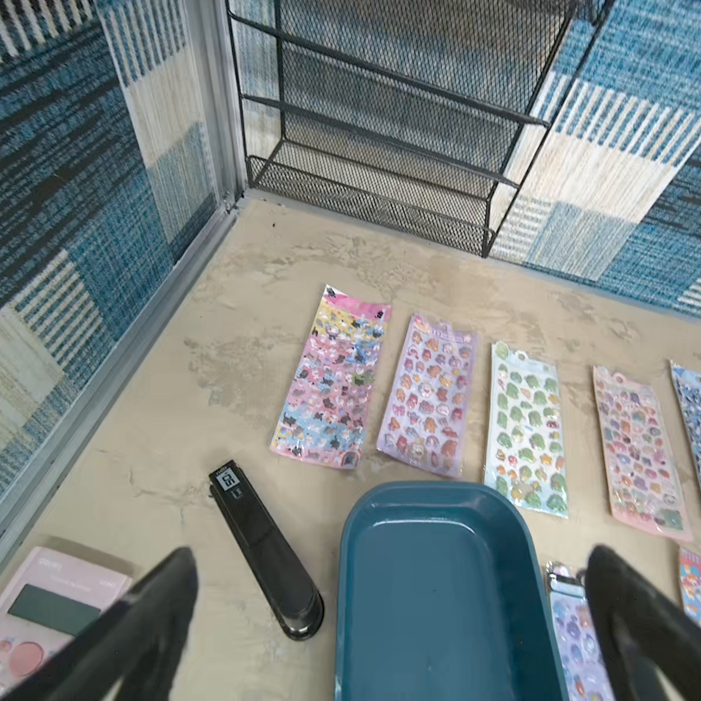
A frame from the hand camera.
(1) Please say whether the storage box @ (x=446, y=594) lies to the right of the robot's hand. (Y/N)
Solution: Y
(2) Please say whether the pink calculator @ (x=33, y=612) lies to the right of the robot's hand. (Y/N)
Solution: N
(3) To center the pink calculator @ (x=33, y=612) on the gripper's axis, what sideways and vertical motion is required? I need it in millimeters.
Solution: 267mm to the left; 212mm down
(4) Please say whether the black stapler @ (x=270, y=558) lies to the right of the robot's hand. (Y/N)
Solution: N
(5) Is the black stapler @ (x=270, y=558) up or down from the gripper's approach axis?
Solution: down
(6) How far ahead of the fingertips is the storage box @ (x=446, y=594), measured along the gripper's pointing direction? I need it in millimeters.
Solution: 158mm
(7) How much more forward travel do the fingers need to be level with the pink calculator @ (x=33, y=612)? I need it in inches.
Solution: 4.4in
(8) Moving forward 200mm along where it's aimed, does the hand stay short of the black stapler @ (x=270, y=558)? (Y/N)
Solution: N
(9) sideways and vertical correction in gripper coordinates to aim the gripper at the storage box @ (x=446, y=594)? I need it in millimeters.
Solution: 48mm to the right; 267mm down
